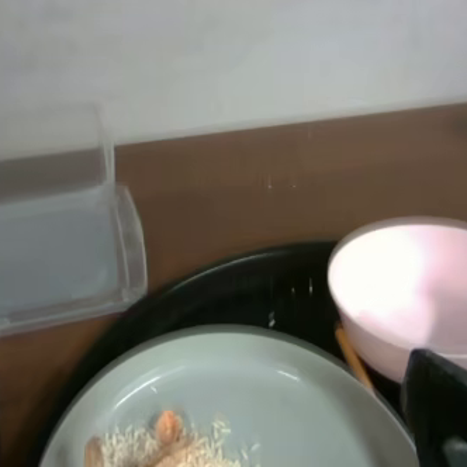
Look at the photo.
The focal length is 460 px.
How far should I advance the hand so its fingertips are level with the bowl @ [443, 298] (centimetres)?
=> 19.0
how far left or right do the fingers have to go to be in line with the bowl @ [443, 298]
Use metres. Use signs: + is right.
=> +0.181
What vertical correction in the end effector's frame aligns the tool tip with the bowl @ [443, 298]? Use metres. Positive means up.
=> -0.121
